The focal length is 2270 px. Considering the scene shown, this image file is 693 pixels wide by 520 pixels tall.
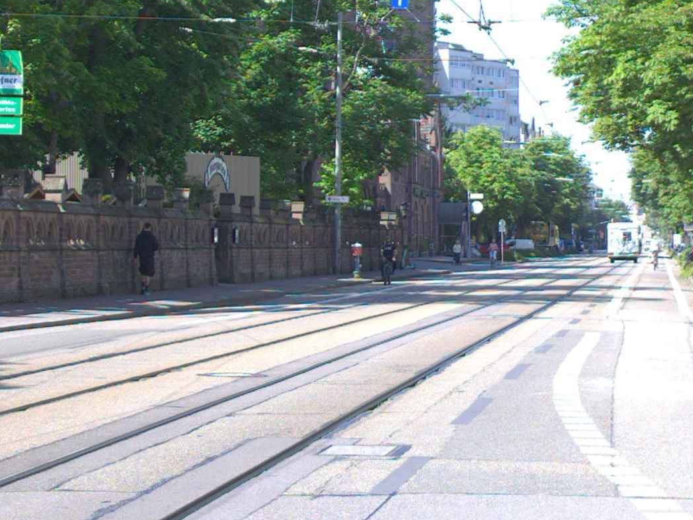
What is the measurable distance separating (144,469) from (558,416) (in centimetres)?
549

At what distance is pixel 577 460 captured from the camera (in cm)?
1564

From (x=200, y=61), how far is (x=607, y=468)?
55.4m

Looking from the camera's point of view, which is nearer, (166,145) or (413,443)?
(413,443)

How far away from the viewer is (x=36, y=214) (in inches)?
1930

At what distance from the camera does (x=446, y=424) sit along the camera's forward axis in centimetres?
1824

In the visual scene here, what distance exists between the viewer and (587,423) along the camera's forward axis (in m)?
18.6

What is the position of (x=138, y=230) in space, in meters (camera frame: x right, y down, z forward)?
(-5.35, -0.75, 58.57)

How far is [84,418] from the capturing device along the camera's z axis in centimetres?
1873

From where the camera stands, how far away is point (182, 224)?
63.1 meters

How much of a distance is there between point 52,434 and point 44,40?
32.4m

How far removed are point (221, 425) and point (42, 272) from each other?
104 feet

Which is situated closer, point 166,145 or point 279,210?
point 166,145

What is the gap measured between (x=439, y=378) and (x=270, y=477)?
993 cm

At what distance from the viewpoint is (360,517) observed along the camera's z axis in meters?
12.4

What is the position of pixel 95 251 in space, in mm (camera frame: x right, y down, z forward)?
(-5931, -201, 53843)

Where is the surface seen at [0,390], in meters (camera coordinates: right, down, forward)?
(-3.39, 1.27, 22.35)

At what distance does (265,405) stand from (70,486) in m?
6.65

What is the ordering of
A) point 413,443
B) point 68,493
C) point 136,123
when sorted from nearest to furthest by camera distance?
point 68,493 → point 413,443 → point 136,123

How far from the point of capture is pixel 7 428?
17889mm

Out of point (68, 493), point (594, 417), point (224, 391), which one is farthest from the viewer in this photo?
point (224, 391)

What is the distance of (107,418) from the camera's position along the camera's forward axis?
18854mm

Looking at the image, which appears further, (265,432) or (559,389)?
(559,389)
